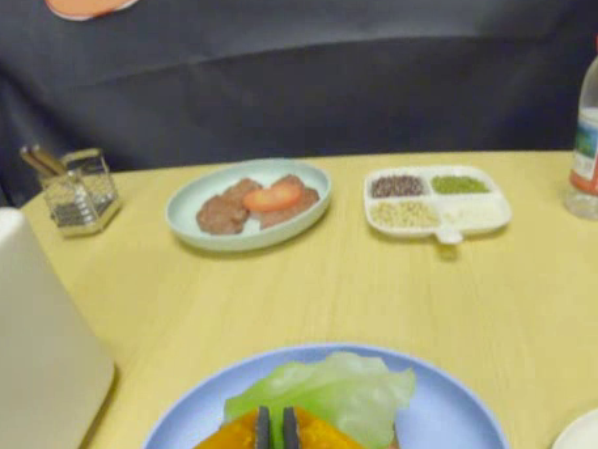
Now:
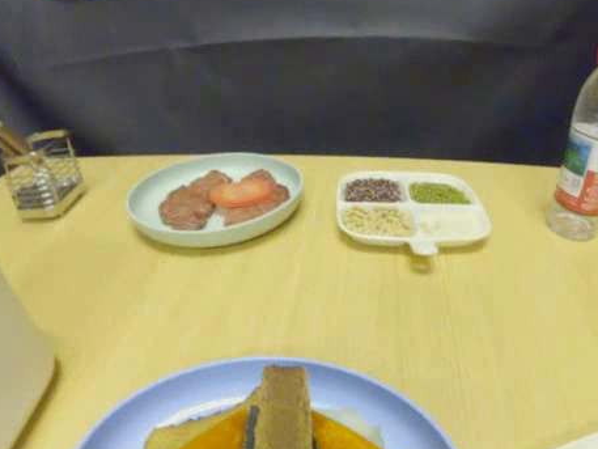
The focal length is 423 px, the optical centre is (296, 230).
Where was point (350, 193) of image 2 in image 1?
[375, 190]
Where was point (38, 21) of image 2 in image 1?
[56, 44]
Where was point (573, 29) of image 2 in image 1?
[574, 16]
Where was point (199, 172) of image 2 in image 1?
[231, 180]
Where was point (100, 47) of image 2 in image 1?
[119, 66]
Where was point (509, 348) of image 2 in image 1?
[536, 326]
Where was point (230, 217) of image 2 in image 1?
[265, 221]
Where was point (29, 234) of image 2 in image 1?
[74, 250]
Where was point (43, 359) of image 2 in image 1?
[103, 364]
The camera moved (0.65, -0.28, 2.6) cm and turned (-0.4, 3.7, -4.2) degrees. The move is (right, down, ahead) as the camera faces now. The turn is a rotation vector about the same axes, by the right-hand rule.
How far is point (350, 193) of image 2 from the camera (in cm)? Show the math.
Match in image 1: (375, 190)
Lens distortion: too large to triangulate
Estimated depth ≈ 47.9 cm
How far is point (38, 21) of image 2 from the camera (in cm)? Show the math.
Match in image 1: (56, 44)
Lens distortion: too large to triangulate
Estimated depth ≈ 60.5 cm
